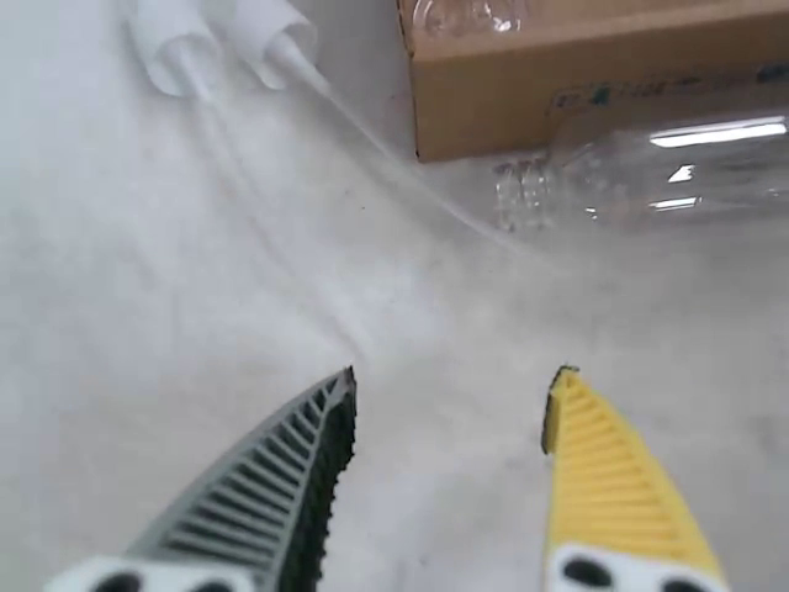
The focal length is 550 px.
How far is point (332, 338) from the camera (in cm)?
17.6
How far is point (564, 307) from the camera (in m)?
0.171
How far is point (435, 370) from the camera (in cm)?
17.0
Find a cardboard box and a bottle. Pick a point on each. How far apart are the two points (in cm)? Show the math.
Cardboard box: at (491, 93), depth ≈ 15.2 cm
Bottle: at (719, 167), depth ≈ 17.5 cm
Difference across the image ≈ 7.7 cm
Depth difference = 17.5 − 15.2 = 2.3 cm
Distance = √(difference across the image² + depth difference²) = √(7.7² + 2.3²) = 8.0 cm
